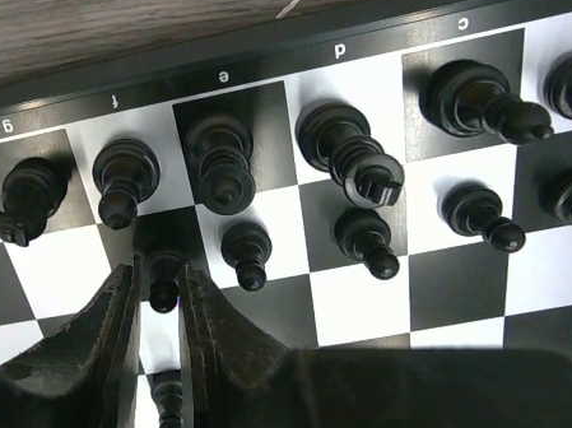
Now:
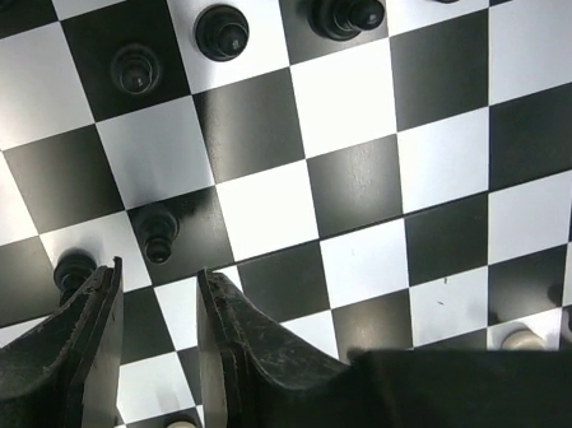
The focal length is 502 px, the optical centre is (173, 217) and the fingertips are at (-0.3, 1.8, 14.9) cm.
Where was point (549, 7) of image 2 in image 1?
out of view
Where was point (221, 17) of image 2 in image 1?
[244, 236]
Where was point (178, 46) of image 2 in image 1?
[205, 250]
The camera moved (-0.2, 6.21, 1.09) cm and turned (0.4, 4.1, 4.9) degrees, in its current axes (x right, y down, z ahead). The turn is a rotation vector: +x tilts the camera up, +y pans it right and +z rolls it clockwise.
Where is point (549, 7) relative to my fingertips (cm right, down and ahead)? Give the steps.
Match in image 1: out of view, so can't triangulate
Estimated depth ≈ 15.1 cm
Right of the camera ≈ 11.5 cm
Down from the camera ≈ -6.4 cm
From the fingertips = (right, down, depth) - fingertips = (11.5, -6.4, 15.1) - (-0.3, 1.8, 14.9) = (11.8, -8.2, 0.2) cm
Would the fingertips close on that exact spot? no
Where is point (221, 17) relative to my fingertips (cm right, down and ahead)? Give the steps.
Match in image 1: (244, 236)
Lens distortion: small
Corrected for the turn = (244, 236) rotated by (-0.4, -4.1, -4.9) degrees = (209, 235)
Parallax in y = 235 - 17 = 218 px
Pixels from centre = 235 - 217 = 18 px
Depth = (focal length * move down - pixels from centre * move ahead) / parallax = (502 * 6.21 - 18 * 1.09) / 218 = (3117.42 - 19.62) / 218 = 3097.8 / 218 = 14.2 cm
Right of the camera = (x - centre x) * depth / focal length = (221 - 173) * 14.2 / 502 = 1.4 cm
Down from the camera = (y - centre y) * depth / focal length = (17 - 217) * 14.2 / 502 = -5.7 cm
From the fingertips = (right, down, depth) - fingertips = (1.4, -5.7, 14.2) - (-0.3, 1.8, 14.9) = (1.7, -7.5, -0.7) cm
Would the fingertips close on that exact spot? no
